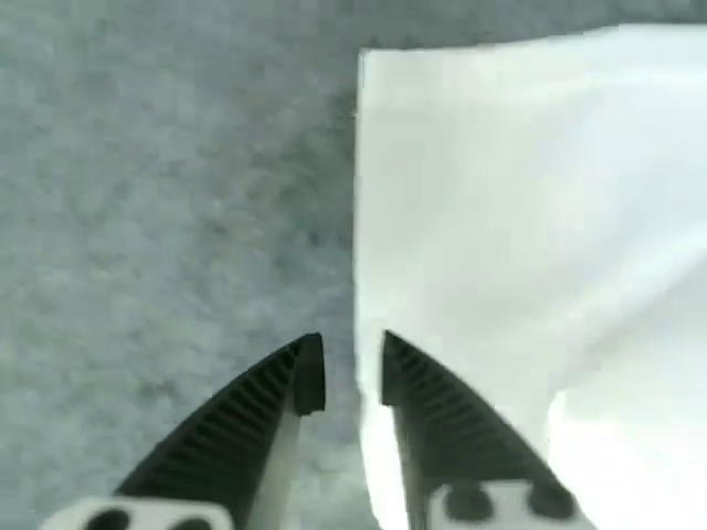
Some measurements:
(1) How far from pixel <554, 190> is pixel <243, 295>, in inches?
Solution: 4.1
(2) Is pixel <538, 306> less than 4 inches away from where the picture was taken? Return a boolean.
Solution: False
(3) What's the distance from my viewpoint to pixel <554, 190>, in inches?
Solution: 6.0
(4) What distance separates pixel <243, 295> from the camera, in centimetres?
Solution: 16.7
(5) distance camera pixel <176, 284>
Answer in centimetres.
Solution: 16.9
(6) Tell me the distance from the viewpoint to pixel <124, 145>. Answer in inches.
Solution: 6.6
